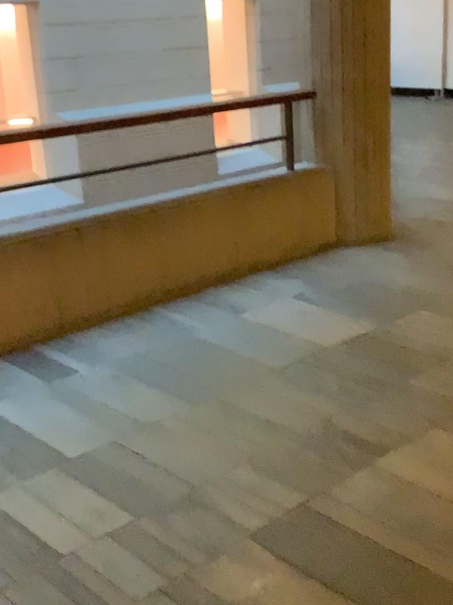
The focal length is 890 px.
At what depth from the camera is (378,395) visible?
334 cm

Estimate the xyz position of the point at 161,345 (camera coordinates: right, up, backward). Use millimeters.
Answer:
(-284, -184, -3930)

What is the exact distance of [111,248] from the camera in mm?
4279

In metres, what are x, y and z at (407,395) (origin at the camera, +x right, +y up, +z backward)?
(0.68, -0.35, -3.32)

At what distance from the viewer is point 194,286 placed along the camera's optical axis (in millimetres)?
4611

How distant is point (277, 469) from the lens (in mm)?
2865

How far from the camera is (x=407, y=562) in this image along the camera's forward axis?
2.36 metres

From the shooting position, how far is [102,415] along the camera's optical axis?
333 cm

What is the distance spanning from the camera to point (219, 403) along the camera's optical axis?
3362mm

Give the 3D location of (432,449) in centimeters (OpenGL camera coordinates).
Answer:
(68, -48, -292)

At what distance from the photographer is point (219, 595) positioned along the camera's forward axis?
230cm

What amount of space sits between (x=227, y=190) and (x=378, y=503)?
2.47m

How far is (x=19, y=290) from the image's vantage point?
3987 mm
